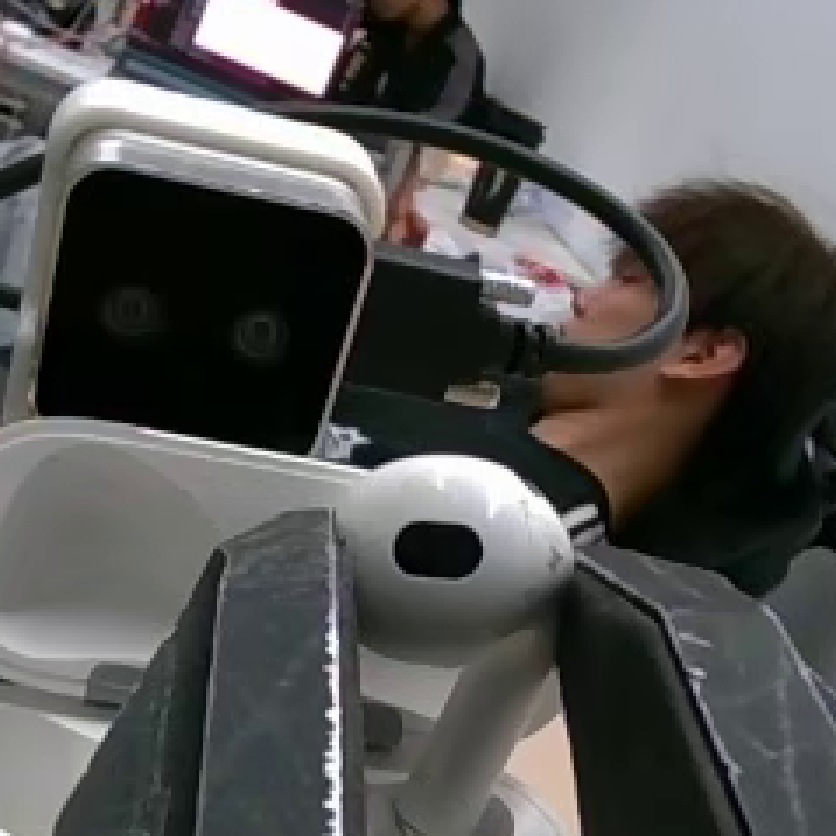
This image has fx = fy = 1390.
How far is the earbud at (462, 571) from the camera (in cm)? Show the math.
Actual size ≈ 1.5 cm
Endpoints: (440, 457), (478, 652)
Apparent size = √((478 − 440)² + (652 − 457)²) = 199 px
Distance = focal length × actual size ÷ apparent size = 1390 × 1.5 ÷ 199 = 10.5 cm
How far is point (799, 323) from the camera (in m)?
0.986
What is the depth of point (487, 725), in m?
0.109
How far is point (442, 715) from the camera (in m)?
0.112
